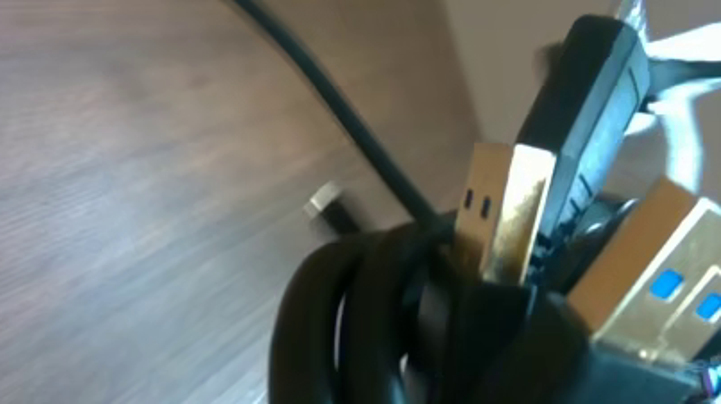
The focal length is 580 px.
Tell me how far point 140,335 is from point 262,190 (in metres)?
0.14

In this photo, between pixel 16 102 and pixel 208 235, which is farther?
pixel 208 235

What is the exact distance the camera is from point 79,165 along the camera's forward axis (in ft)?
1.05

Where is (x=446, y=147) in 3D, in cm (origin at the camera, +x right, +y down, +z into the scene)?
(11.0, -6.8, 73.0)

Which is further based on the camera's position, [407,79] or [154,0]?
[407,79]

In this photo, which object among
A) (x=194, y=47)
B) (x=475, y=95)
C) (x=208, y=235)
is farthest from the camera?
(x=475, y=95)

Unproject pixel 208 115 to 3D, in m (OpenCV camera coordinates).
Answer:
(-0.098, -0.056, 0.405)

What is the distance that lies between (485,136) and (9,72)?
0.66 metres

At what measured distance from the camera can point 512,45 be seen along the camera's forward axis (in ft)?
2.64

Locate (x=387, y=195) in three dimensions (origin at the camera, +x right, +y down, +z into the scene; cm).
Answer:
(2.8, -0.6, 58.3)

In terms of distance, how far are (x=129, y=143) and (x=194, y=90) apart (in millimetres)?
67

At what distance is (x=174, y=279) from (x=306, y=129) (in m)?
0.19

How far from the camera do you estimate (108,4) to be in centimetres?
35.8

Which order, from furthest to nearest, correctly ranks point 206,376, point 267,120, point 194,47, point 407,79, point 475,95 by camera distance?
point 475,95 → point 407,79 → point 267,120 → point 194,47 → point 206,376

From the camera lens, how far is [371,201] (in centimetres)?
55.5

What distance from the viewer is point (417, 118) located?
67.4 cm

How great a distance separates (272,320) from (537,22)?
0.58m

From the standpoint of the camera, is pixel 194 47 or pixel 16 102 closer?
pixel 16 102

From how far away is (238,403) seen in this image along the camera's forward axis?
37.3cm

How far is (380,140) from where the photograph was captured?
59.1 centimetres

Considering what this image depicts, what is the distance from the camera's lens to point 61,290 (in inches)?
11.80

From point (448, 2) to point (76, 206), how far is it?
64.6cm

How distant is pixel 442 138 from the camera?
72.4 centimetres
